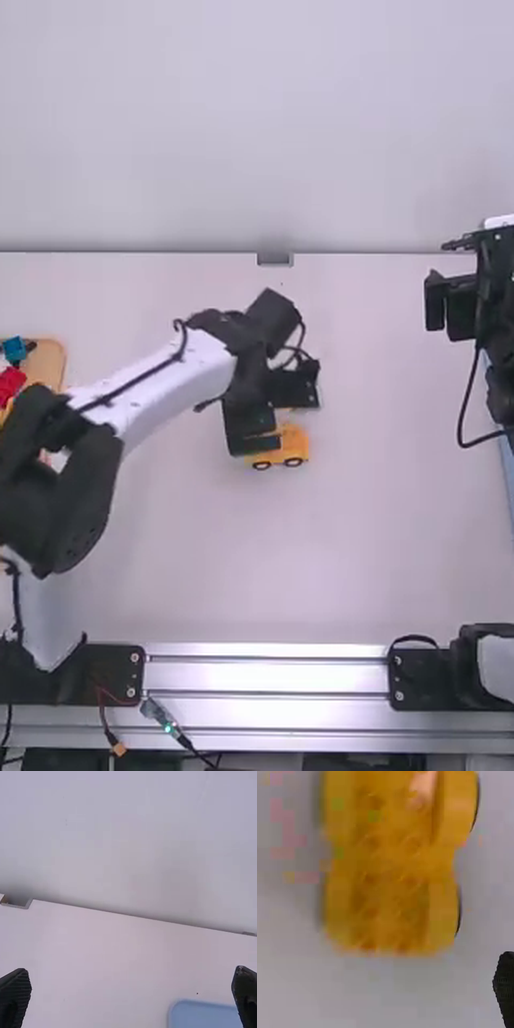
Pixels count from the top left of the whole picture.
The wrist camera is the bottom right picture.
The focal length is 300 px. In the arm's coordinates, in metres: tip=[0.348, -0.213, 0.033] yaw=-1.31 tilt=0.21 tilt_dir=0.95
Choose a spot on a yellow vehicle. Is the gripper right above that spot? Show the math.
Yellow vehicle: pixel (389, 852)
Where the gripper would land: (362, 922)
Error right in the image ≈ 0.011 m
Error up in the image ≈ 0.030 m
Image right, in the arm's axes = (cos(yaw), sin(yaw)) = (cos(-1.31), sin(-1.31)) = (0.258, -0.966)
Image up, in the arm's axes = (-sin(yaw), cos(yaw)) = (0.966, 0.258)
Move = error right * image right + error up * image up = 0.011 * (0.258, -0.966) + 0.030 * (0.966, 0.258) = (0.032, -0.003) m
Goal = tip + move = (0.348, -0.213) + (0.032, -0.003) = (0.380, -0.216) m
Length of the move = sqrt(0.032^2 + (-0.003)^2) = 0.032 m
Lined up (within 0.02 m)? 0.032 >= 0.02, so no
